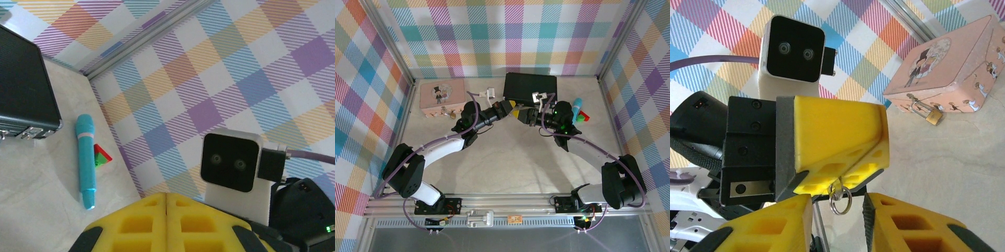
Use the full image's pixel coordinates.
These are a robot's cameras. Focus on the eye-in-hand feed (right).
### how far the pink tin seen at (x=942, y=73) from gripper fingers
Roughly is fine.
Approximately 413 mm

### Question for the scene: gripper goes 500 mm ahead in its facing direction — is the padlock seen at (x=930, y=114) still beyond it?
No

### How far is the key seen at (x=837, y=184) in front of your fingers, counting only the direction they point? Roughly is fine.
Approximately 10 mm

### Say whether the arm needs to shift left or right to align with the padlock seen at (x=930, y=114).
Right

